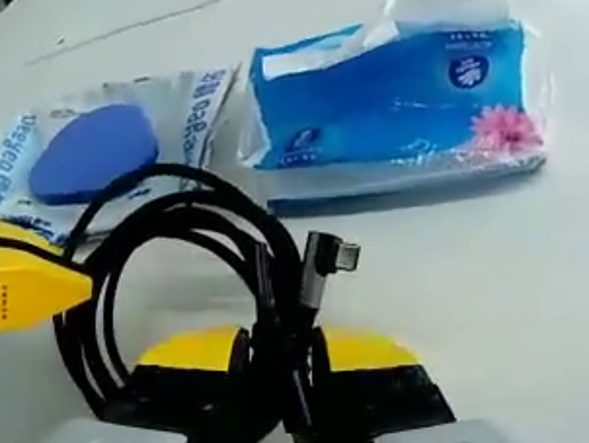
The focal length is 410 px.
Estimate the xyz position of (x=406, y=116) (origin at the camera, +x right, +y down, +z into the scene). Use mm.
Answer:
(53, -48, 185)

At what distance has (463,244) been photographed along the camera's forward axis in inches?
6.88

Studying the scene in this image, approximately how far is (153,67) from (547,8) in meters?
0.331

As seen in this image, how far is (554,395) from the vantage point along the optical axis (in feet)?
0.426

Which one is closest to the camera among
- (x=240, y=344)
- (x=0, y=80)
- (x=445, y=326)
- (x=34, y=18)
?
(x=240, y=344)

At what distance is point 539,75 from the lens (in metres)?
0.209

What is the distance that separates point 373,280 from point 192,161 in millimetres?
118

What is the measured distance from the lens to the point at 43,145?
0.293 m

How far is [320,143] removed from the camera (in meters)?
0.190

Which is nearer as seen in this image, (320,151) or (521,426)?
(521,426)

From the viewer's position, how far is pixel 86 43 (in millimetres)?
408

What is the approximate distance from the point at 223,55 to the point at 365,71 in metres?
0.166

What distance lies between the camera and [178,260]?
0.209 meters

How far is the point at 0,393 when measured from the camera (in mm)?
189

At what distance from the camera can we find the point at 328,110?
190mm

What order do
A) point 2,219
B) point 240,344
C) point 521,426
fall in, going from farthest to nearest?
point 2,219
point 521,426
point 240,344

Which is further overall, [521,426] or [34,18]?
[34,18]

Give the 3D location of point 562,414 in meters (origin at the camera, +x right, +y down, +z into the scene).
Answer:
(0.104, 0.082, 0.125)

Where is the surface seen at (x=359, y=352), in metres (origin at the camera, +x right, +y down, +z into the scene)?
(0.016, 0.032, 0.097)

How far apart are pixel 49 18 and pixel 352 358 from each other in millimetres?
712

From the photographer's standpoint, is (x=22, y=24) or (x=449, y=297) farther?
(x=22, y=24)

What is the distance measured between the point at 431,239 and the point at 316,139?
7.1cm

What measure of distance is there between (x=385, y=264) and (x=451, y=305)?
0.036 m
